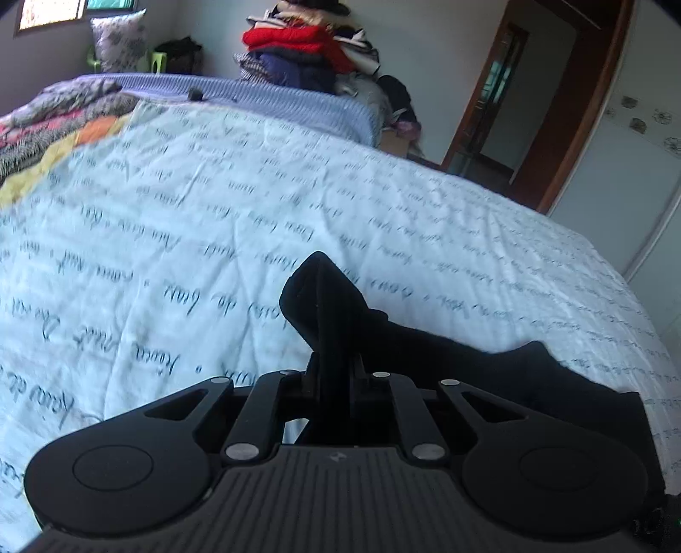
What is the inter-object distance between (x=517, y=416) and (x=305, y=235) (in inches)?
12.38

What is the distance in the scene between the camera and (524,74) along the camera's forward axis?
281.4 cm

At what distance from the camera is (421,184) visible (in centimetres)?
58.1

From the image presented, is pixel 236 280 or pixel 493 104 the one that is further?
pixel 493 104

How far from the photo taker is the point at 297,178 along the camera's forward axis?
454mm

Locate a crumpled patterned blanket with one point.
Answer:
[64, 115]

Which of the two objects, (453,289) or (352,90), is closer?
(453,289)

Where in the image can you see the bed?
(213, 179)

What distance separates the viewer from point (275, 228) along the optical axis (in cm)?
35.0

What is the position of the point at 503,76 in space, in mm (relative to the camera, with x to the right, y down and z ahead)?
(2153, -2708, 3057)

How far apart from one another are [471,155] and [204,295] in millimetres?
4314

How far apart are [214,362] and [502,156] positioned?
14.519ft

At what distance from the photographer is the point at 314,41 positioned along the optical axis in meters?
1.416

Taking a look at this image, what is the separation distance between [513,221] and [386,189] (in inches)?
12.30

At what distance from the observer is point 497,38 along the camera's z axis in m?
1.688

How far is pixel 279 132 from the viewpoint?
0.603 m

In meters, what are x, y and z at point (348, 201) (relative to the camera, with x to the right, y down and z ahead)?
(0.014, -0.118, 0.445)

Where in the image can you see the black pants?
[447,353]

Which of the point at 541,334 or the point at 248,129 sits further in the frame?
the point at 248,129

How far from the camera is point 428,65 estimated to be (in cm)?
195.2
